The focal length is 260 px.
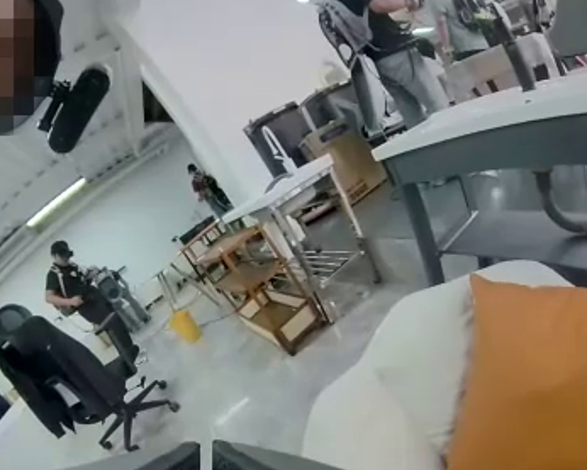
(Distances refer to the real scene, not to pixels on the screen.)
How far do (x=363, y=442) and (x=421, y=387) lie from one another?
0.148m

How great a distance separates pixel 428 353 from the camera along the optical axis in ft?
1.493

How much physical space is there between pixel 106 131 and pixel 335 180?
355.7 cm

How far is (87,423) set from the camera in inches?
34.63

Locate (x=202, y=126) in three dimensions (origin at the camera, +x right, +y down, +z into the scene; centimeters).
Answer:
(-64.1, -86.5, 193.8)

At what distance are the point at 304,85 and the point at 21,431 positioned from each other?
4.690 m

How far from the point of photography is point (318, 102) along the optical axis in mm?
2876

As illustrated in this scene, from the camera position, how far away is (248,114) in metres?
2.718

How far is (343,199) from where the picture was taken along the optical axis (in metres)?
1.568

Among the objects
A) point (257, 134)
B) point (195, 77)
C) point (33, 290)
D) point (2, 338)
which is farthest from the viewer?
point (33, 290)

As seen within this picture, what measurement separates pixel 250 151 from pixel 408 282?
4.753ft

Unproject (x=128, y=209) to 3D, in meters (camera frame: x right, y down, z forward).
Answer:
(-2.521, -0.542, 3.594)

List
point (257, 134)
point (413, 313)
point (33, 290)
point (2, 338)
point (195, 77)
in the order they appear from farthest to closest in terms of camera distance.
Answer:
point (33, 290)
point (257, 134)
point (195, 77)
point (2, 338)
point (413, 313)

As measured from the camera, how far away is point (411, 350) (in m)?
0.466

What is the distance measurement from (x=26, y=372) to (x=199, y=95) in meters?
2.289

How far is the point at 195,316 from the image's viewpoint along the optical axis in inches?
107.91

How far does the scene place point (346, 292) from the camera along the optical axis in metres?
1.736

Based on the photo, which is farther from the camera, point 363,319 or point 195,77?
point 195,77

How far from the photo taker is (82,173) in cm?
323.8

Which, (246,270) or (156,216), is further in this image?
(156,216)

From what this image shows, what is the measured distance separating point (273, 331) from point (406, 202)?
3.006 feet

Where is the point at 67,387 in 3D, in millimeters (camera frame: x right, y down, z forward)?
(-1165, 752, 830)

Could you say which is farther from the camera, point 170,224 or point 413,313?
point 170,224
